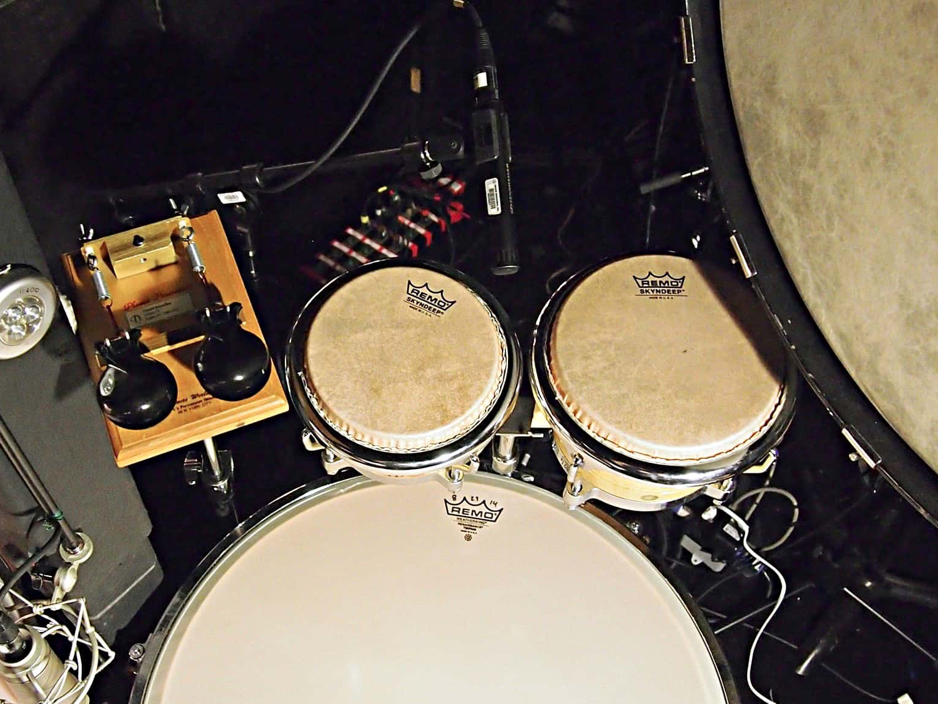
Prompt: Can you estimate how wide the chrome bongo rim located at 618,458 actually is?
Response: I'd estimate 19.8 centimeters.

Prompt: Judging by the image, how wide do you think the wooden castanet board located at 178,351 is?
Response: I'd estimate 16.3 centimeters.

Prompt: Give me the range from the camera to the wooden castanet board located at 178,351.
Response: Approximately 108.2 centimeters.

